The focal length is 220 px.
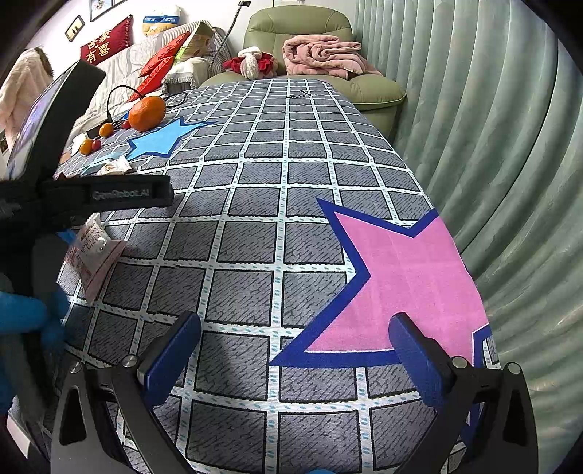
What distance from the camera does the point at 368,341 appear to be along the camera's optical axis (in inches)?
4.06

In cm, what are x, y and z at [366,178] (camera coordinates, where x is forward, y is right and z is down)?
(18.7, 6.5, -6.3)

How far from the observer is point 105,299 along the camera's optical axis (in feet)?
0.37

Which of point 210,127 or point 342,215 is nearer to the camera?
point 342,215

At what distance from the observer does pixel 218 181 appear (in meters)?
0.18

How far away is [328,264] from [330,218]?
0.129 feet

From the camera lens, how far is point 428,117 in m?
0.68

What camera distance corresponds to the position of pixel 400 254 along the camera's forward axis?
0.448 ft

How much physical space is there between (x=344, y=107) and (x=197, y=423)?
417 mm

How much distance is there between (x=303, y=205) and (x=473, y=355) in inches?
6.11

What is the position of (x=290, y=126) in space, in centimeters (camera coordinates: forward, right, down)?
(25.3, -0.5, -15.4)

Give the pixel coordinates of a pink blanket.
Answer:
(324, 54)

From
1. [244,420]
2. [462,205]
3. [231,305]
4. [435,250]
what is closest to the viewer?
[244,420]

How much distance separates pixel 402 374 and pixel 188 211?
7.06 inches

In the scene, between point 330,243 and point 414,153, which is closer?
point 330,243

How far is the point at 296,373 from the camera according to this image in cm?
9.5

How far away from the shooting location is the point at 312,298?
4.75 inches

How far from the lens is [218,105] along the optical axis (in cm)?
33.1
